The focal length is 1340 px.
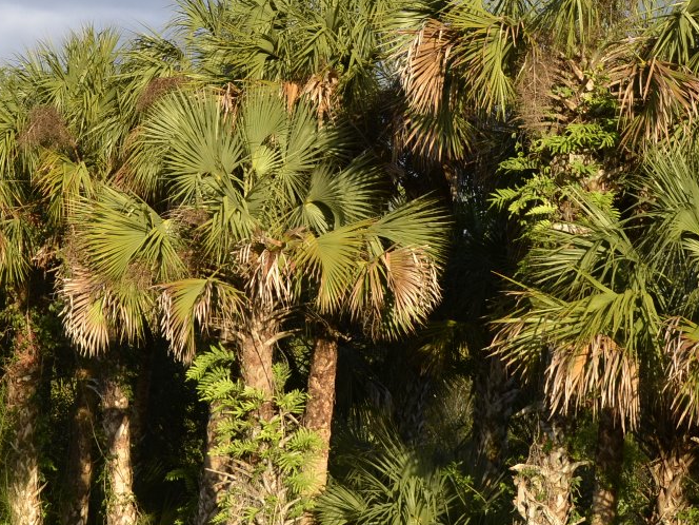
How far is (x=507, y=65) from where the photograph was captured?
14196mm

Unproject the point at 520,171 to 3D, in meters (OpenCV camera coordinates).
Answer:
(1.83, -0.99, 14.82)

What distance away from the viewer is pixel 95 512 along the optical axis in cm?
2518

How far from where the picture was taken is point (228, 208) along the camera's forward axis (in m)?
16.0

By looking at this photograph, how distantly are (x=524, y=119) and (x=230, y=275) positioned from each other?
4.52 meters

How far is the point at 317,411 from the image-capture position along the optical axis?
16.9 m

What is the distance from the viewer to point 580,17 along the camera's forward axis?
541 inches

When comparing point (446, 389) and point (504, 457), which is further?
point (446, 389)

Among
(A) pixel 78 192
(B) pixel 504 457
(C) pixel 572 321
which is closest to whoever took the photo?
(C) pixel 572 321

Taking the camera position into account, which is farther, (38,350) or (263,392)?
(38,350)

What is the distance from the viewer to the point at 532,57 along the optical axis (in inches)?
551

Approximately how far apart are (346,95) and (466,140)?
2.55 metres

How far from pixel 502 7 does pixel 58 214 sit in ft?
27.3

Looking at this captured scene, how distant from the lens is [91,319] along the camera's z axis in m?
17.2

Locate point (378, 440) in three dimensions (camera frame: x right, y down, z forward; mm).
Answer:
(361, 2300, 17548)

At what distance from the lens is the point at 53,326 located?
21854 millimetres

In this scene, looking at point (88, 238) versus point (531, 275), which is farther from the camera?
point (88, 238)

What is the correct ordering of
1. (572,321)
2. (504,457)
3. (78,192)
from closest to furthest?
(572,321) < (504,457) < (78,192)

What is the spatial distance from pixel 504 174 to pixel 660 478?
4.00m

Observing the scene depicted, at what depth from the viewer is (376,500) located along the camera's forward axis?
15733mm

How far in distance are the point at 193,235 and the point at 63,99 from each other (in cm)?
470

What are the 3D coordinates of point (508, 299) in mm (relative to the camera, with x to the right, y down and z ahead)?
(1791, 424, 15554)

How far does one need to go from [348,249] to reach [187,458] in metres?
8.51
